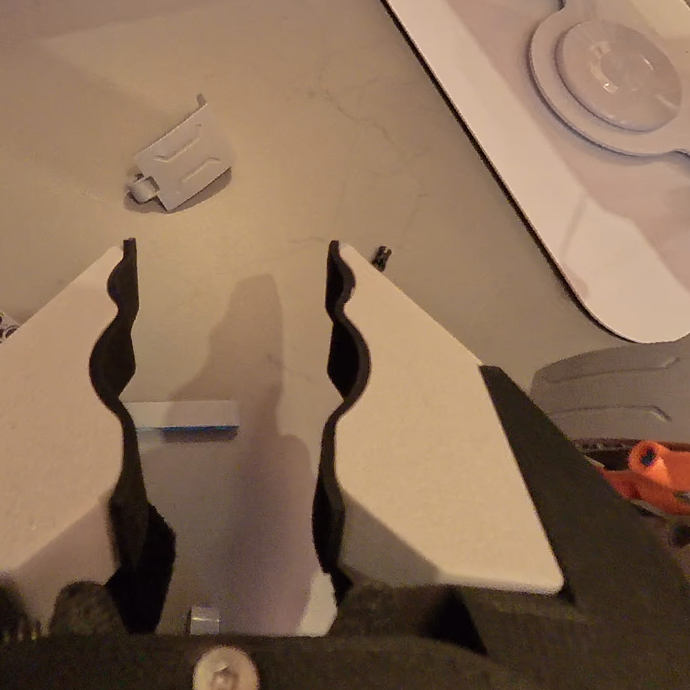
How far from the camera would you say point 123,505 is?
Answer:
2.7 in, roughly.
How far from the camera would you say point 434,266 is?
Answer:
8.9 in, roughly.
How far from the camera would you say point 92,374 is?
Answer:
3.3 in, roughly.
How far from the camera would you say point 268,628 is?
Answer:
6.6 in, roughly.
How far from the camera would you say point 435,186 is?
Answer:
9.4 in, roughly.
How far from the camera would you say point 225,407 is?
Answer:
6.8 in, roughly.
